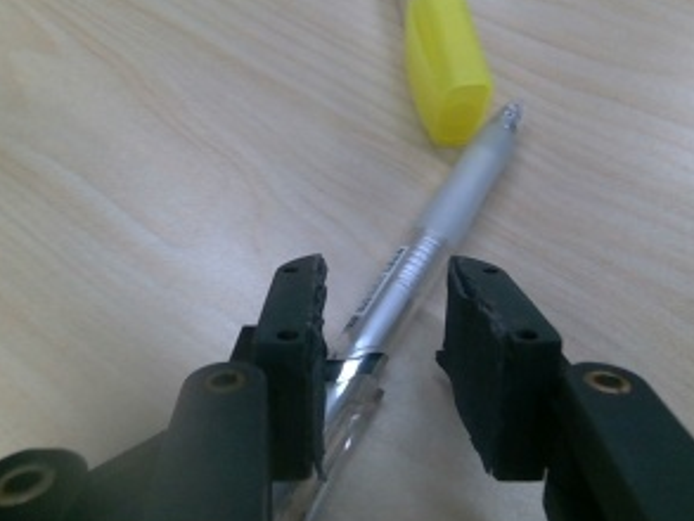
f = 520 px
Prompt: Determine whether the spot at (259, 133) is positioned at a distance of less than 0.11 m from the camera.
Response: no

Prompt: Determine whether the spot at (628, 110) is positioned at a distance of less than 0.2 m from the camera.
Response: yes

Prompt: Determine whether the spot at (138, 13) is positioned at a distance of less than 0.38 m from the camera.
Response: yes

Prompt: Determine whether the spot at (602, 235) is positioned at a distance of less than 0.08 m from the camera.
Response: no

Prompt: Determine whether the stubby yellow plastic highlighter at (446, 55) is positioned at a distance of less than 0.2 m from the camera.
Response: yes

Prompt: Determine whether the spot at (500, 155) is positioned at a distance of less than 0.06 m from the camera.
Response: no

